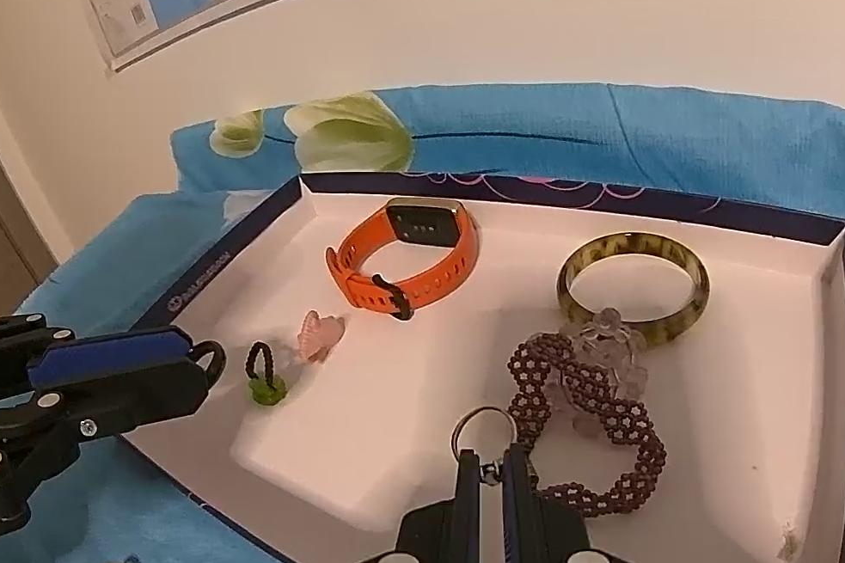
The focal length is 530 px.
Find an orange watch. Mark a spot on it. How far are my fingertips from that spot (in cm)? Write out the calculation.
Where the fingertips would meet: pixel (491, 480), depth ≈ 12.9 cm
Orange watch: pixel (442, 223), depth ≈ 24.6 cm
Forward = object depth - fingertip depth = 24.6 - 12.9 = 11.7 cm
Right of the fingertips ≈ -2.2 cm
Down from the fingertips ≈ -8.9 cm
Total distance = sqrt(forward^2 + right^2 + down^2) = sqrt(11.7^2 + (-2.2)^2 + (-8.9)^2) = 14.9 cm
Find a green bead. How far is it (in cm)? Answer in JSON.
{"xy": [266, 394], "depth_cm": 20.1}
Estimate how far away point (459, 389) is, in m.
0.192
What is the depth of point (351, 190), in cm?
28.9
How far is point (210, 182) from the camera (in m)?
0.466
